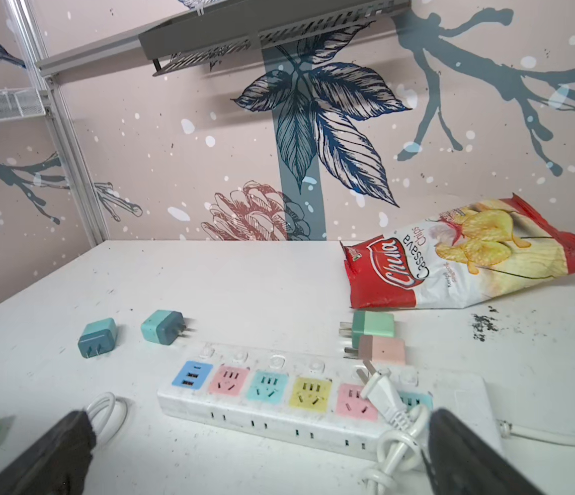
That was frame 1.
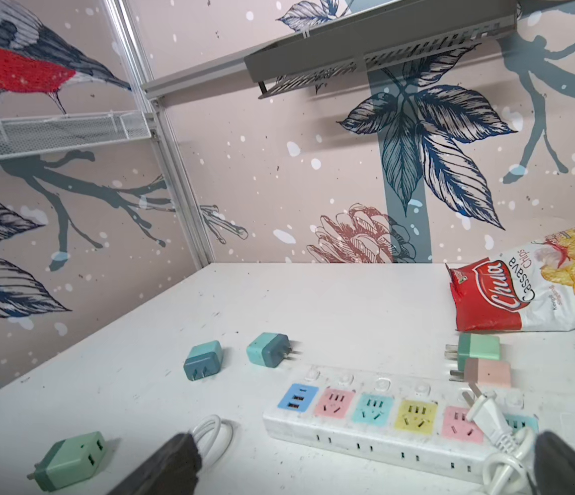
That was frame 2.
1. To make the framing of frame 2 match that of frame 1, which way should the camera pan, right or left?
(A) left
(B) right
(B)
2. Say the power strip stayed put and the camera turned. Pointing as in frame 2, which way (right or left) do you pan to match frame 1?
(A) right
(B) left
(A)
